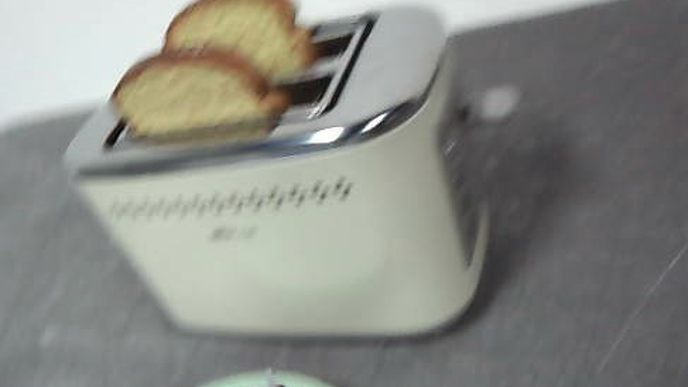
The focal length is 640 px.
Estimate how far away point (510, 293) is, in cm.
44.1
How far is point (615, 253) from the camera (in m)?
0.433
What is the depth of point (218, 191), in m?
0.369
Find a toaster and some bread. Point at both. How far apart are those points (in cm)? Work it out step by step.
Toaster: at (336, 223), depth ≈ 36.3 cm
Bread: at (249, 21), depth ≈ 38.9 cm
Gap across the image ≈ 13.5 cm
Depth gap = 38.9 - 36.3 = 2.6 cm
Total distance = √(gap across the image² + depth gap²) = √(13.5² + 2.6²) = 13.7 cm
